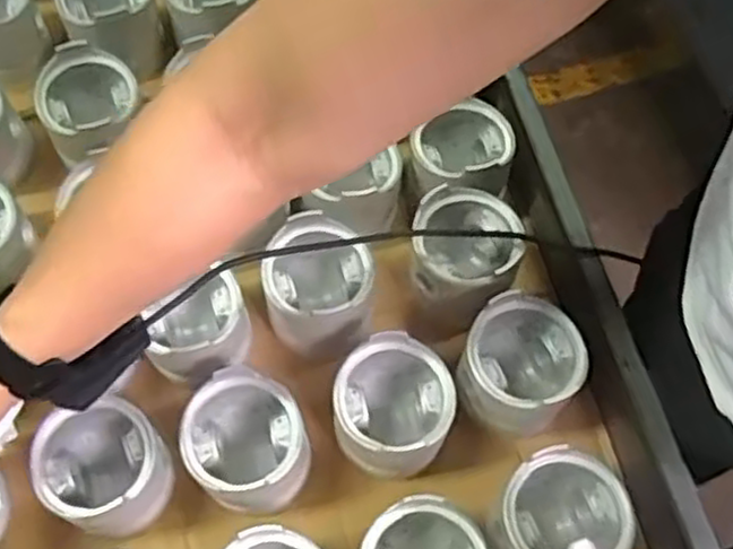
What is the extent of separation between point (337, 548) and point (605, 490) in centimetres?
19.4

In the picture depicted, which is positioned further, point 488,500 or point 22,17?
point 22,17

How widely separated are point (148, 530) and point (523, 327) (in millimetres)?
320

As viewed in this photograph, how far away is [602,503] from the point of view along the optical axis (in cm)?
55.6

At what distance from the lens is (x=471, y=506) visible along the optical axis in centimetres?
61.6

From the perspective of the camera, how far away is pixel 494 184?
662 mm

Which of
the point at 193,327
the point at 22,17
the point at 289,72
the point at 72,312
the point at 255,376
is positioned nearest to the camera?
the point at 289,72

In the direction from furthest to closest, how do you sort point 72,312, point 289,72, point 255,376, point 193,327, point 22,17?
point 22,17
point 193,327
point 255,376
point 72,312
point 289,72

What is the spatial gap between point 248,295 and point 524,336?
0.717ft

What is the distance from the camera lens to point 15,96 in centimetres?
74.9

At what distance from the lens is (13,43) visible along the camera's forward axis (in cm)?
71.1

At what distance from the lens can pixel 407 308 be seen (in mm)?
688

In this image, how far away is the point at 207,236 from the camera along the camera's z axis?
39.6 centimetres

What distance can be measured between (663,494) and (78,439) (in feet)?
1.426

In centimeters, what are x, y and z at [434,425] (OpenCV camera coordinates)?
(4.9, 10.9, 59.1)

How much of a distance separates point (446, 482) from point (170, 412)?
0.734ft

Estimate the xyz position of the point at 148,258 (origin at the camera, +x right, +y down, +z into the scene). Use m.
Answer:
(-0.107, -0.008, 0.396)

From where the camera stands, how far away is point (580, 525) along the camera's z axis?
1.865 ft

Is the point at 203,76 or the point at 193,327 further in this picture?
the point at 193,327

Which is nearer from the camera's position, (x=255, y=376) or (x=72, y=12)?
(x=255, y=376)

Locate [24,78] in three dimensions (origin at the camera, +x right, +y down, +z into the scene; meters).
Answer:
(-0.313, -0.180, 0.740)

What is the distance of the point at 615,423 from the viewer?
64.2 centimetres

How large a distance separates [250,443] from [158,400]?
0.085m
